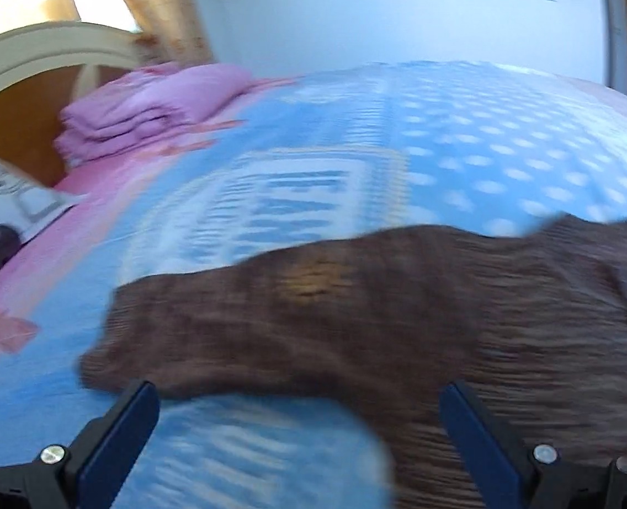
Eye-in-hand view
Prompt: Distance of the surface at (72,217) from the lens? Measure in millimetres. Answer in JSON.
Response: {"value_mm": 472}

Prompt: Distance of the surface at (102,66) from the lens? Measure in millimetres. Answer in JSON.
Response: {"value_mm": 893}

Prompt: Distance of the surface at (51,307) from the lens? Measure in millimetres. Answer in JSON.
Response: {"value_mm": 289}

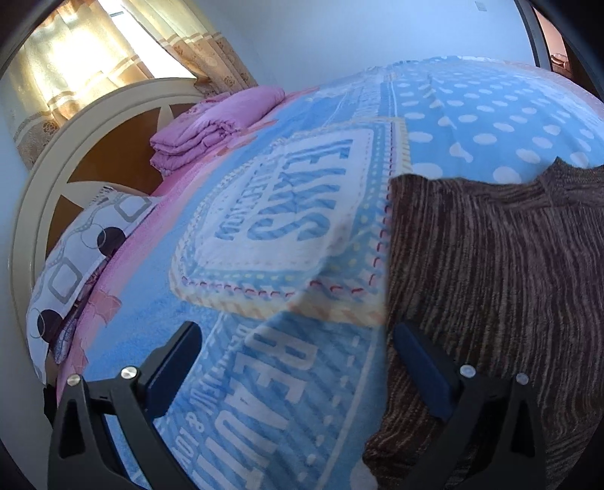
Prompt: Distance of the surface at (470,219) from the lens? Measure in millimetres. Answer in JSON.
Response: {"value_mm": 112}

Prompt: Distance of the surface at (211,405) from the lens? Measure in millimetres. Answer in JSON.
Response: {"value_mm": 117}

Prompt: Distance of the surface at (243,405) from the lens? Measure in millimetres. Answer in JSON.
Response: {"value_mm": 111}

